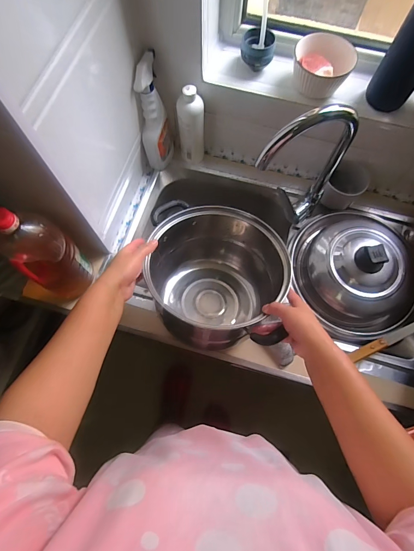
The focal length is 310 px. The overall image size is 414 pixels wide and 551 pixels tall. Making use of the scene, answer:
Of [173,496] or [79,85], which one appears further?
[79,85]

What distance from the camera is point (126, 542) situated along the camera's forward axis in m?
0.229

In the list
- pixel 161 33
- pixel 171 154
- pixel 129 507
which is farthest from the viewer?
pixel 171 154

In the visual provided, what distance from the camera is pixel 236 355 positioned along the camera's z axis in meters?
0.692

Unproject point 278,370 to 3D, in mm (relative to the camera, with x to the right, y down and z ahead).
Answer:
(154, 205, 673)

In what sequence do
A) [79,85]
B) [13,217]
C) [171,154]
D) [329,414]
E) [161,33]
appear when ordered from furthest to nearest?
[171,154], [79,85], [161,33], [13,217], [329,414]

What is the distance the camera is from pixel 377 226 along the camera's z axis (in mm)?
733

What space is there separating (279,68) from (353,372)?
25.25 inches

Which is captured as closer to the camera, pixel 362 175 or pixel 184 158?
pixel 362 175

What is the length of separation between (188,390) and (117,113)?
3.551 ft

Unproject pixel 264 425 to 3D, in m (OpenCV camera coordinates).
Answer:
(0.246, 0.642, 1.326)

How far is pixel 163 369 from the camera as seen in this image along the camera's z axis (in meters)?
1.324

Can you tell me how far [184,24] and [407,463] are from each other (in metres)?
0.778

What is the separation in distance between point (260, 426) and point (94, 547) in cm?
123.6

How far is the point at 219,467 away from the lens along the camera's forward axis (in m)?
0.322

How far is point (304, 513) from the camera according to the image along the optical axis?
0.264m

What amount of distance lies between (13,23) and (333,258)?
0.831 meters

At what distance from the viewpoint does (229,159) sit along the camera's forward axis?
861mm

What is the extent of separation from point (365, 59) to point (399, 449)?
70.8 centimetres

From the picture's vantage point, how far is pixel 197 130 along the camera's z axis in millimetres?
739

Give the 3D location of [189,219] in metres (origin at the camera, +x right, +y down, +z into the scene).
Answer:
(-0.037, -0.118, 0.655)

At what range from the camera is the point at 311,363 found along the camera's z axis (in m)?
0.451

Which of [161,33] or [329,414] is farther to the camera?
[161,33]
